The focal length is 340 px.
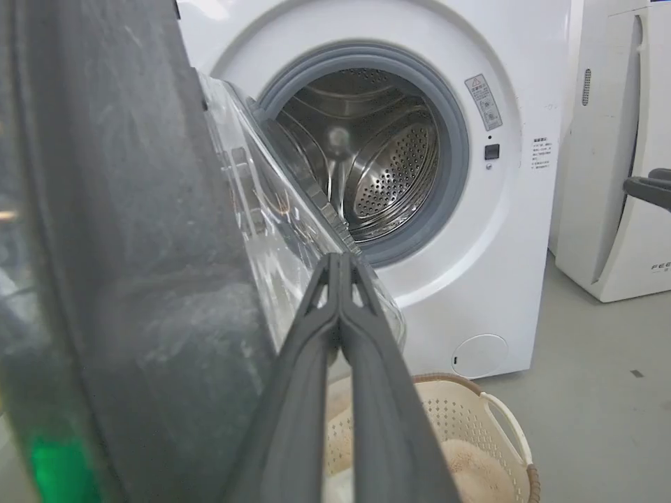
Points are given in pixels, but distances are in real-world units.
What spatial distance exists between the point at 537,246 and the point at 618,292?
48.3cm

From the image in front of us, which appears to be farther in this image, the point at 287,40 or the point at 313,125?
the point at 313,125

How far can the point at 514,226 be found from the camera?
1.757 feet

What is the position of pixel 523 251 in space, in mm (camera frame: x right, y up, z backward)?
(312, 0, -556)

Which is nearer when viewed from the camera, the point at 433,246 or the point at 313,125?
the point at 433,246

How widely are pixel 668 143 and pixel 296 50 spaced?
762 millimetres

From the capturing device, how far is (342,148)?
84.9cm

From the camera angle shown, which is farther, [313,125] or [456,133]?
[313,125]

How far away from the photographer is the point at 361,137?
0.84m

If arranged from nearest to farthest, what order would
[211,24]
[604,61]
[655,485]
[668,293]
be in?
1. [211,24]
2. [655,485]
3. [604,61]
4. [668,293]

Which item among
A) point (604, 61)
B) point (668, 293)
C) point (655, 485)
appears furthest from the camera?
point (668, 293)

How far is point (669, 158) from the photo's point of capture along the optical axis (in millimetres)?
655

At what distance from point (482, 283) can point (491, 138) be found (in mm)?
240

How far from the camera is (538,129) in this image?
470 millimetres

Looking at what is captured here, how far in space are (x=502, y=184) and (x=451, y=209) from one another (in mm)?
87

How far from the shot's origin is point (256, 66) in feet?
1.44

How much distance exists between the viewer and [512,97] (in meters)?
0.45

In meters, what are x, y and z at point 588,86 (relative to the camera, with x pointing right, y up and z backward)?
(0.581, 0.380, -0.734)

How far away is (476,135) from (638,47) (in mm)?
446

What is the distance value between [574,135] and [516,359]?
57.9 cm

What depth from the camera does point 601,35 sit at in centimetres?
66.3

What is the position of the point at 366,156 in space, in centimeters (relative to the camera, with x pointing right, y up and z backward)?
(7.7, 24.3, -85.9)

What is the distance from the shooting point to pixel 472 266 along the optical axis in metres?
0.56
